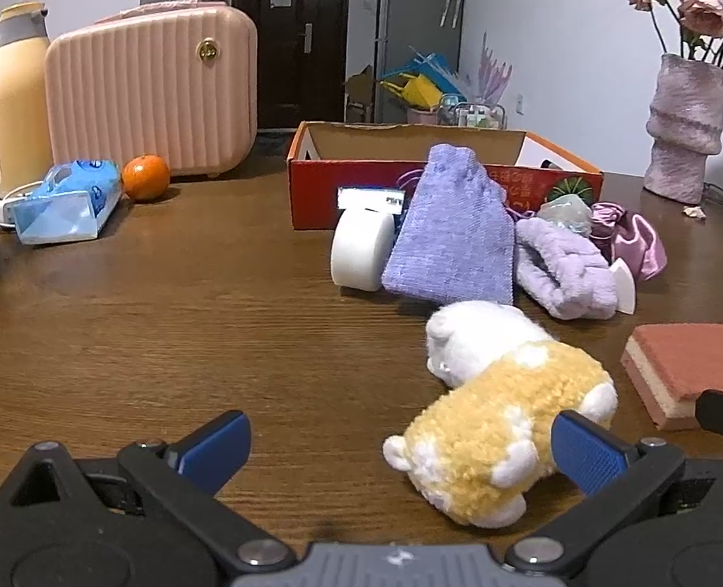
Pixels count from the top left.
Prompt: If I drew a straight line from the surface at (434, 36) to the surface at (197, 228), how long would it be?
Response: 290.8 cm

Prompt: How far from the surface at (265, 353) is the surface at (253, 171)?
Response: 42.1 cm

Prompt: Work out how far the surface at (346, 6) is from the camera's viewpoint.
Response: 413.8 cm

